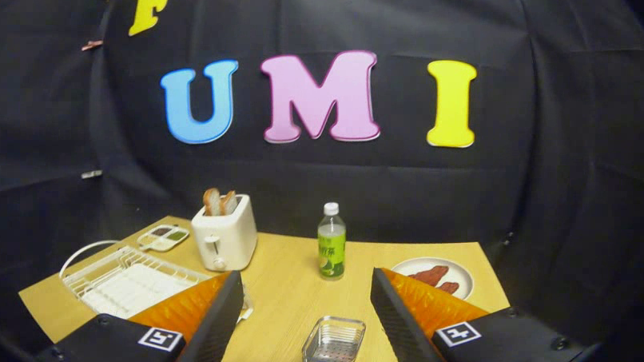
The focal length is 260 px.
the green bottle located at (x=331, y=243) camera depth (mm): 520
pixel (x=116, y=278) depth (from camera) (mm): 461
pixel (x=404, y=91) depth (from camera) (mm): 684
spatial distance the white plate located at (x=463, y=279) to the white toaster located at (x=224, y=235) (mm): 544
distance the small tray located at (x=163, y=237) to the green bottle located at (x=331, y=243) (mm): 559
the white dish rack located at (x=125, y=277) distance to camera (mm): 473
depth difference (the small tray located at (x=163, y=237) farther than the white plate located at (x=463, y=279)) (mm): 230
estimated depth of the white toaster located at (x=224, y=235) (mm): 542
